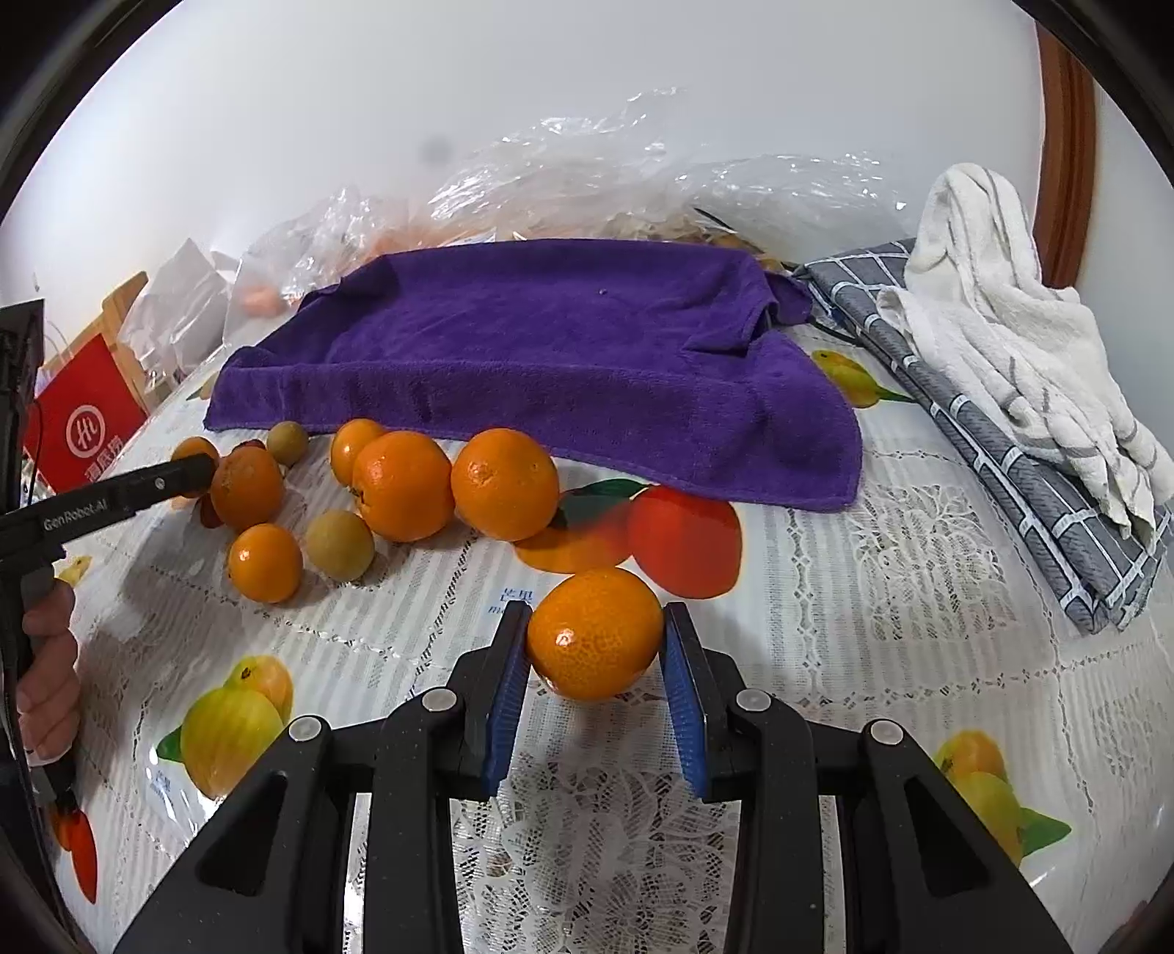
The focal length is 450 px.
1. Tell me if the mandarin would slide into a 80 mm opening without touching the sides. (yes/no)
Yes.
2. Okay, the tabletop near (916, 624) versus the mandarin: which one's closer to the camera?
The mandarin.
